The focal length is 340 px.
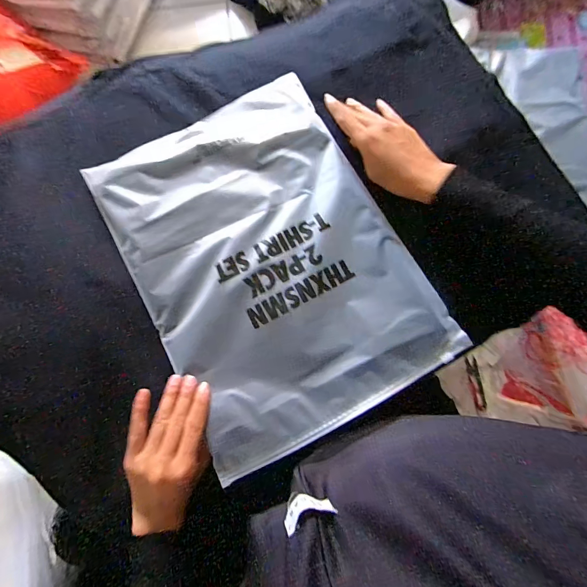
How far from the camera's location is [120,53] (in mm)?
792

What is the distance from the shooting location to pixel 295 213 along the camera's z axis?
39.9cm

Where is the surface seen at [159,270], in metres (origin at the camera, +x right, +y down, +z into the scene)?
(-0.153, -0.026, 0.386)

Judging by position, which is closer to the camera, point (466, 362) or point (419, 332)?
point (419, 332)

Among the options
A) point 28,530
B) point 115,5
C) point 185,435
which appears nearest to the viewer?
point 185,435

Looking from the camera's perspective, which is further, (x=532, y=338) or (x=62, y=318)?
(x=532, y=338)

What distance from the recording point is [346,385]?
34.9 centimetres

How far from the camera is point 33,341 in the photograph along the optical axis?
37.7cm

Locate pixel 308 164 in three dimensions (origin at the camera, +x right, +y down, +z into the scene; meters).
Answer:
(0.019, -0.158, 0.414)

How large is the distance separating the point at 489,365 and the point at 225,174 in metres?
0.62

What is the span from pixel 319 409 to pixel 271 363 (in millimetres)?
69

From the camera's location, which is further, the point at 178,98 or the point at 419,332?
the point at 178,98

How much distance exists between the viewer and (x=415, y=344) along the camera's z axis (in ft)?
1.18

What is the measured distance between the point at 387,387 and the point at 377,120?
0.971ft

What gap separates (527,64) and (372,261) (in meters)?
0.76

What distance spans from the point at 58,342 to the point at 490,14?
1.12m

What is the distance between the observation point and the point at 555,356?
60.6cm

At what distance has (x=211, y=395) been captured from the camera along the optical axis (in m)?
0.35

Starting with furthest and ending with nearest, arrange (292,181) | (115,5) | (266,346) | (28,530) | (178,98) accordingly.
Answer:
(115,5) > (28,530) > (178,98) > (292,181) > (266,346)

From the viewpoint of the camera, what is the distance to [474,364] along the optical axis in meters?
0.67

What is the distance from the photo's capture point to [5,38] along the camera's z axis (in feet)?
2.30

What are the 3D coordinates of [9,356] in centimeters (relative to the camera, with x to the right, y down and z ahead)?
(-29.8, 6.6, 35.6)

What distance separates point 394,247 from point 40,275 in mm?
413
